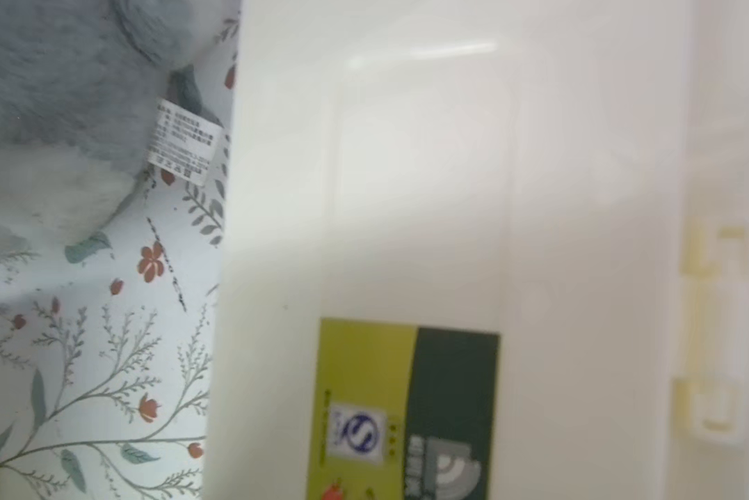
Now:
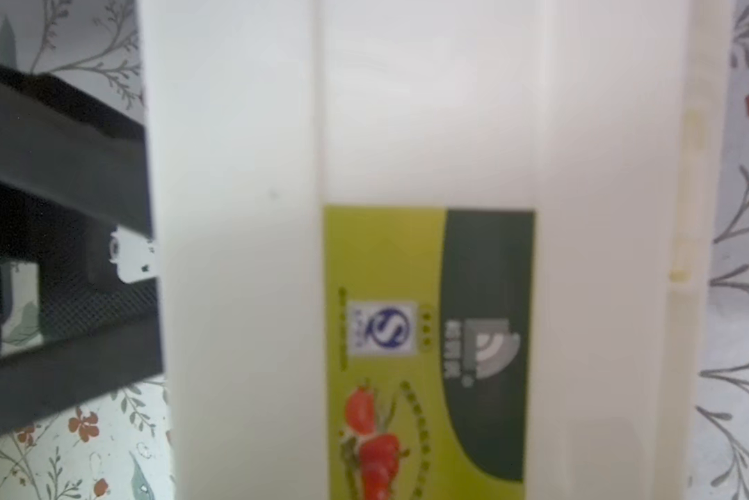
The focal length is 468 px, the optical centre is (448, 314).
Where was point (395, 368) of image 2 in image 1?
moved
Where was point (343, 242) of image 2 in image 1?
moved
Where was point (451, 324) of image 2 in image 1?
moved
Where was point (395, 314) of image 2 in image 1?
moved
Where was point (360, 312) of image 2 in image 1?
moved
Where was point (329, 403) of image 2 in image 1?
moved
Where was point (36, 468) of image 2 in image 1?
out of view
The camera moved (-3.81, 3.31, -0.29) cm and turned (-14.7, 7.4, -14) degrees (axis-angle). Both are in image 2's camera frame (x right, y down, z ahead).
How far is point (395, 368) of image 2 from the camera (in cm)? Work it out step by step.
Match in image 1: it moved, so can't triangulate
Estimated depth ≈ 7.0 cm
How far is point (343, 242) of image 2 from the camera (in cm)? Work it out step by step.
Match in image 1: it moved, so can't triangulate
Estimated depth ≈ 6.5 cm
